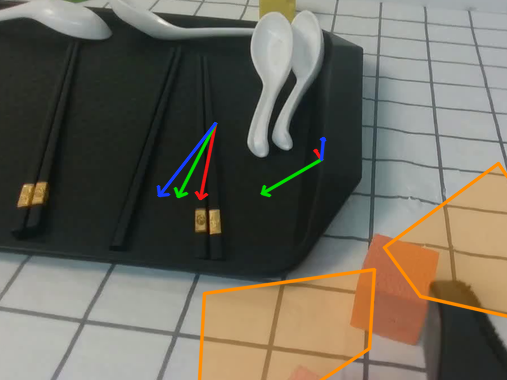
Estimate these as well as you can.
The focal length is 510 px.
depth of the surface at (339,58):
41.7cm
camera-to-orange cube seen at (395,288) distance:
23.9cm
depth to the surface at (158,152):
37.0cm
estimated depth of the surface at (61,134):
38.6cm
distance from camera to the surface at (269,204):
32.9cm
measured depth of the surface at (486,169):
35.3cm
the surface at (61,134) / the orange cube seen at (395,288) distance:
26.8cm
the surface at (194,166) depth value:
35.8cm
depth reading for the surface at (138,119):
39.8cm
